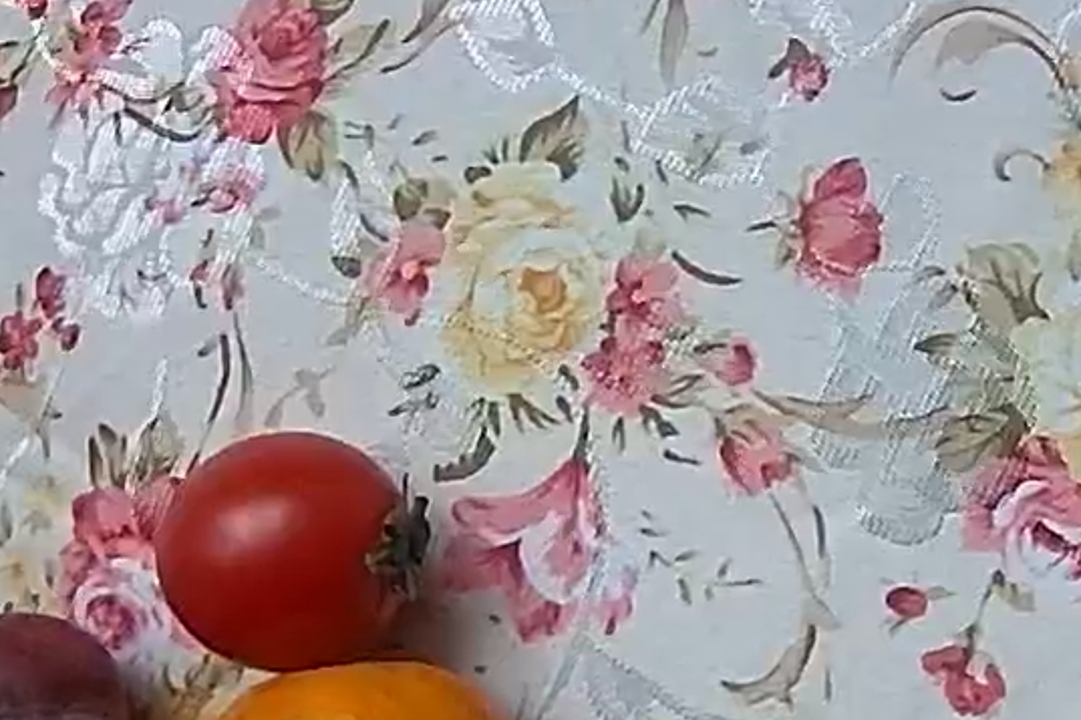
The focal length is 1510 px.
In camera coordinates, the tomato at (286, 546) has a depth of 19 cm.
From the image, the width of the tomato at (286, 546) is estimated at 3 cm.
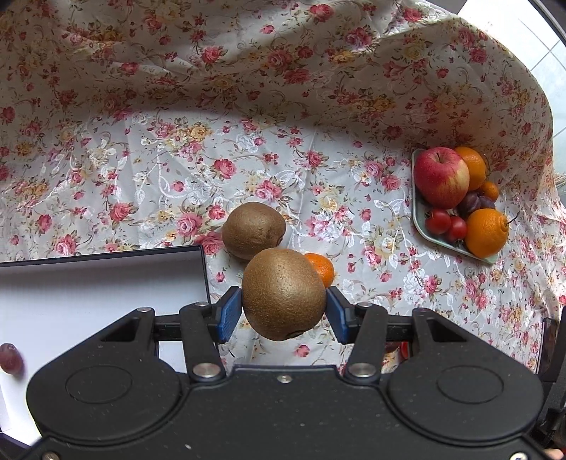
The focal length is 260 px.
In camera coordinates, the kiwi at (283, 293) has a depth of 12 cm.
From the image, the width of the kiwi at (283, 293) is estimated at 4 cm.
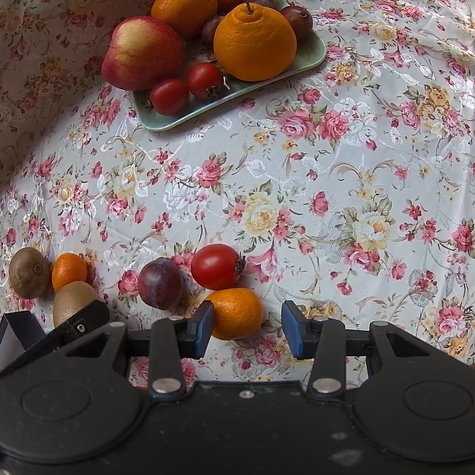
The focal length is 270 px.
In camera coordinates, the pale green rectangular tray at (311, 53) has a depth of 20 cm.
From the image, the width of the larger red tomato at (217, 266) is estimated at 3 cm.
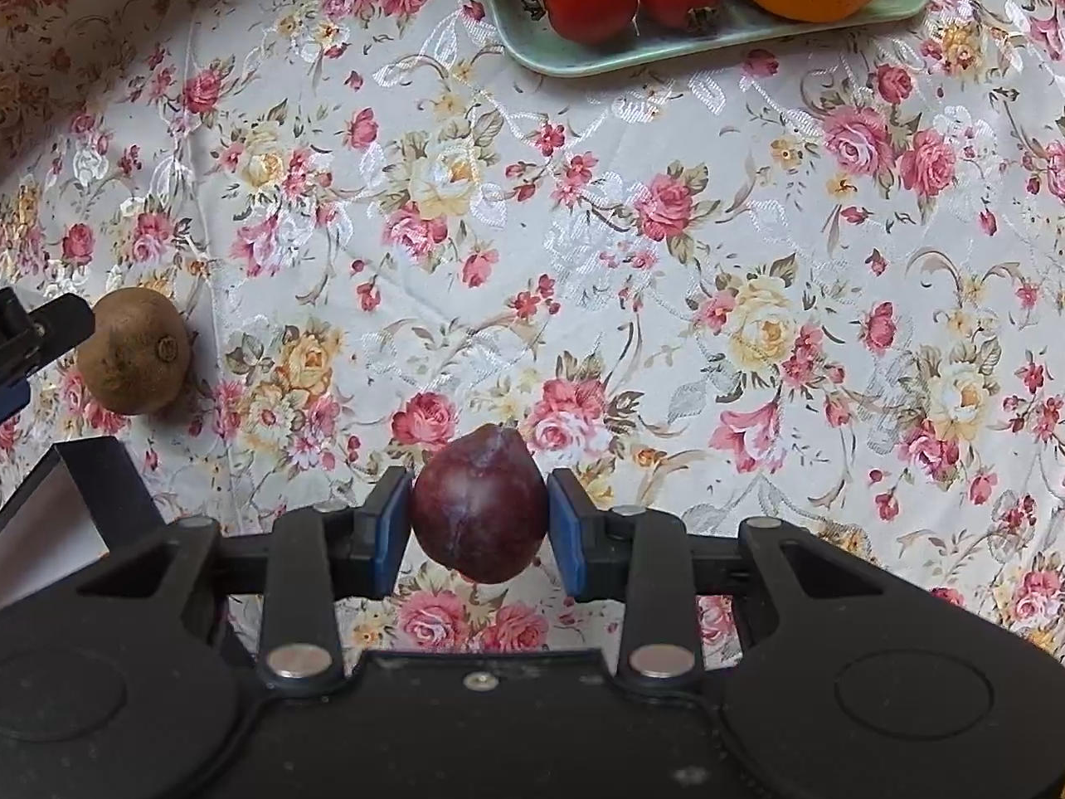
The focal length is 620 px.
In camera coordinates, the kiwi at (133, 362) has a depth of 21 cm.
From the image, the width of the plum at (479, 497) is estimated at 3 cm.
